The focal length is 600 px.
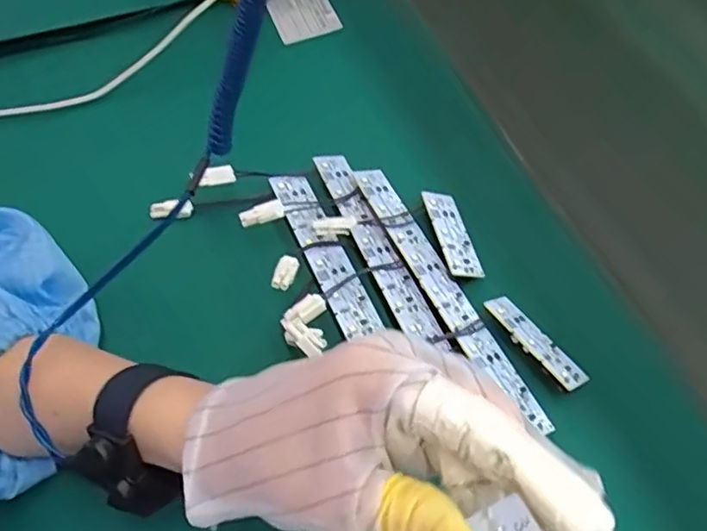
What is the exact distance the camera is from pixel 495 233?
384mm

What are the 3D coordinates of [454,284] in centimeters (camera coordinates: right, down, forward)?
(6.0, 1.2, 35.7)

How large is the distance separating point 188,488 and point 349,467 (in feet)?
0.215

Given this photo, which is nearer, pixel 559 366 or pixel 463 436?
pixel 463 436

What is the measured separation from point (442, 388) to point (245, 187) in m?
0.242

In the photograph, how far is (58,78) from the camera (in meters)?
0.525

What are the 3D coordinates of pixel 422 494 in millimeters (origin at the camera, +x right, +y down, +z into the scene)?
(21, 69, 182)

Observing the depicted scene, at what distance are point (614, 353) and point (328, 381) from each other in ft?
0.700

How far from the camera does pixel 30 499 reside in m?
0.304

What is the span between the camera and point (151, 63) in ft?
1.491

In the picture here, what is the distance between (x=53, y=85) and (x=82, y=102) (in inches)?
3.93

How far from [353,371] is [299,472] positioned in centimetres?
3.7

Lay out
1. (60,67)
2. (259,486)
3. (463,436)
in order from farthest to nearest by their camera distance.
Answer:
(60,67), (259,486), (463,436)

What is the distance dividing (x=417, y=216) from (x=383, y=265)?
0.044m

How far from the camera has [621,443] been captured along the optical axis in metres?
0.313

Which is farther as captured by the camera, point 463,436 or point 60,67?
point 60,67

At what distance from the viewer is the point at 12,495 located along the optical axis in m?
0.289

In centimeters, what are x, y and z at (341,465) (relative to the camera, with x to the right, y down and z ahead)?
(-0.4, 6.2, 18.7)

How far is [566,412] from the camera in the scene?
1.052ft

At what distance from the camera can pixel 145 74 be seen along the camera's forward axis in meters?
0.462

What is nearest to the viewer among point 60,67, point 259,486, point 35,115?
point 259,486

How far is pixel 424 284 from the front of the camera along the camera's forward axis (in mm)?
348

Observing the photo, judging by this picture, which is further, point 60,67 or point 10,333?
point 60,67
